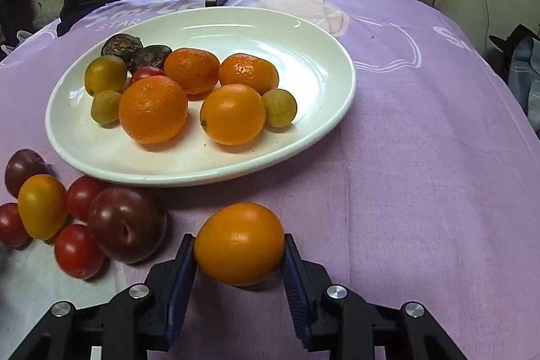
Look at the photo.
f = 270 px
**If something moved straight from the lens to each object at the same pace, which trip, to the orange tomato at <233, 113> or the orange fruit at <238, 245>, would be slower?**
the orange tomato

**Explaining to a person looking back at the camera: is the orange fruit at <238, 245> on their left or right relative to the yellow tomato at <43, 214>?**
left

**Sweeping upward from the bottom border of the picture, would the orange tomato at <233, 113> be reached before the orange fruit at <238, 245>?**
no

**Suppose the yellow tomato at <43, 214> gets carried past the orange fruit at <238, 245> to its far side. Would it go left or right across the image?**
right

